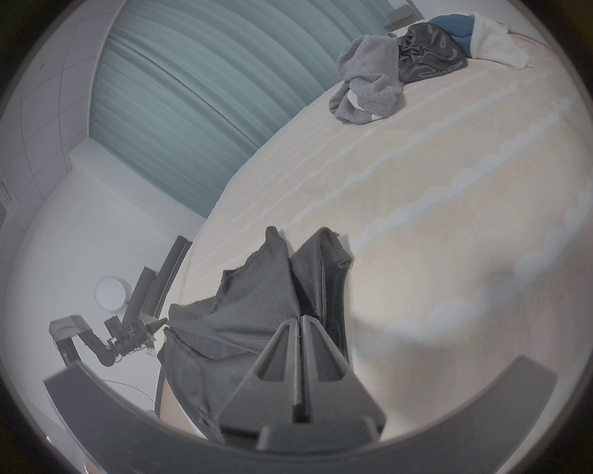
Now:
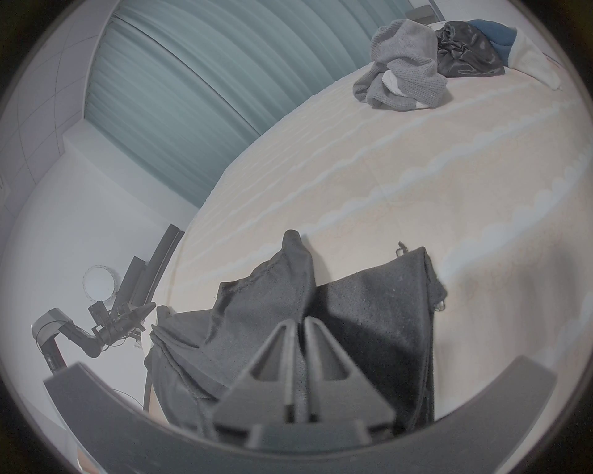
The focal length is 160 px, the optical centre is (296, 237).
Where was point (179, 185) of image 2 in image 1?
[185, 197]
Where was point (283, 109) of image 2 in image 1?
[278, 121]
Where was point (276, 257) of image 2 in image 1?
[262, 247]
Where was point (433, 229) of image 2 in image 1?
[357, 216]
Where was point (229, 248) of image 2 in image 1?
[231, 248]
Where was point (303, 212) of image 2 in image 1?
[282, 214]
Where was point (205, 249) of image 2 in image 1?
[213, 252]
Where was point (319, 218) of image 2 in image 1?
[291, 218]
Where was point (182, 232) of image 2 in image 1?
[189, 242]
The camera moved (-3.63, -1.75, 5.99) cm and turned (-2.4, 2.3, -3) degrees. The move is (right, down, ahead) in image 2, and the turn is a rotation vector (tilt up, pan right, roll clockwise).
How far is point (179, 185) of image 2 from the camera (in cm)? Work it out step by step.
Match in image 1: (185, 197)
Lens distortion: too large to triangulate
Estimated depth: about 194.6 cm
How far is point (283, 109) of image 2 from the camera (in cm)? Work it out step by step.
Match in image 1: (278, 121)
Lens distortion: too large to triangulate
Estimated depth: about 108.9 cm
